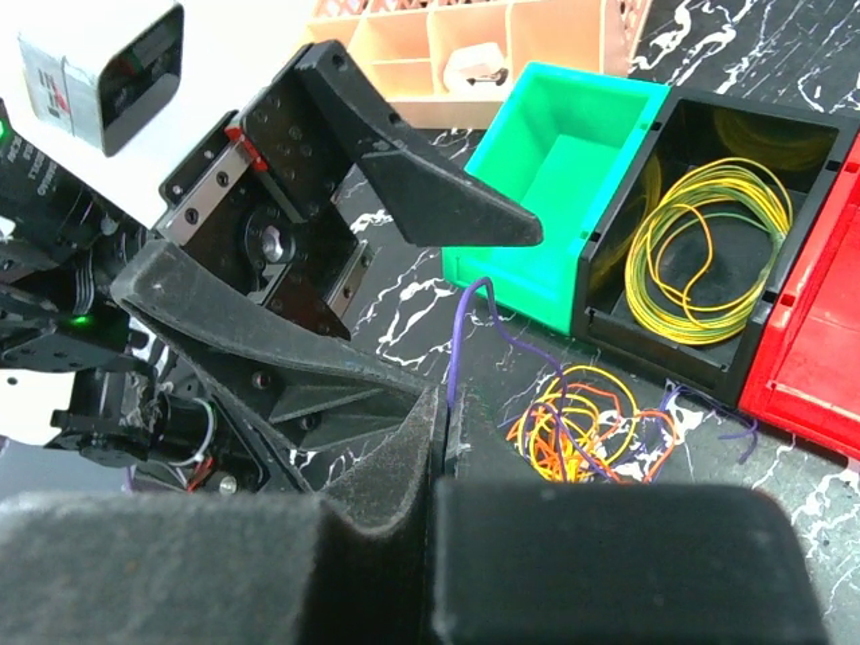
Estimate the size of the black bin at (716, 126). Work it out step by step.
True span ≈ 18.7 cm
Opposite edges: (640, 371), (759, 103)
Apparent span = √((759 - 640)² + (371 - 103)²) = 293 px
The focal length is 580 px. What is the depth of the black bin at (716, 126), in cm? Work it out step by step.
Distance from the camera = focal length · true span / apparent span = 580 · 18.7 / 293 = 37.0 cm
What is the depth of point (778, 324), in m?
0.317
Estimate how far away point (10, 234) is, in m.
0.219
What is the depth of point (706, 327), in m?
0.396
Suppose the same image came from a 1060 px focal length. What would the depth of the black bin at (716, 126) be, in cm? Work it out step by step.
Distance from the camera = focal length · true span / apparent span = 1060 · 18.7 / 293 = 67.7 cm
